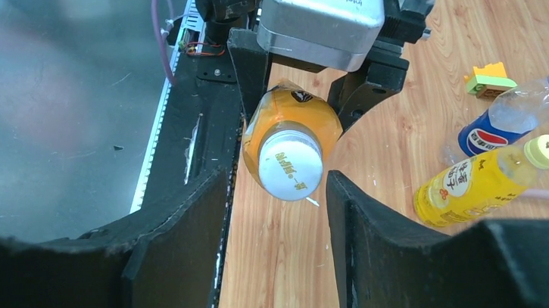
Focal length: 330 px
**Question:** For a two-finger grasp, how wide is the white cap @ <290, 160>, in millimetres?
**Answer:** 29 millimetres

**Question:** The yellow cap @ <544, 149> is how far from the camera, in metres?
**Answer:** 0.300 metres

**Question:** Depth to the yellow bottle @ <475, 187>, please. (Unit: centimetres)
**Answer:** 36.9 centimetres

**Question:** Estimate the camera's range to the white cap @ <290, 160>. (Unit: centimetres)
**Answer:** 14.8 centimetres

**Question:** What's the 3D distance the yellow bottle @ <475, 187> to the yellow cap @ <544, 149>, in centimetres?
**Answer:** 8.7 centimetres

